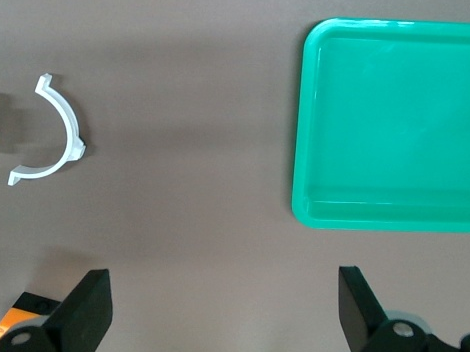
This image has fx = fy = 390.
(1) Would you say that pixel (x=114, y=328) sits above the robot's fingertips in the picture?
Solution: No
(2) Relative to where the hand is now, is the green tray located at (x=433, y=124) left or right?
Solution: Right
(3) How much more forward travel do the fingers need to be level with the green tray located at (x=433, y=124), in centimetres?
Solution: 32.9 centimetres
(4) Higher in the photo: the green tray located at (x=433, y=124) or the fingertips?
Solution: The green tray located at (x=433, y=124)
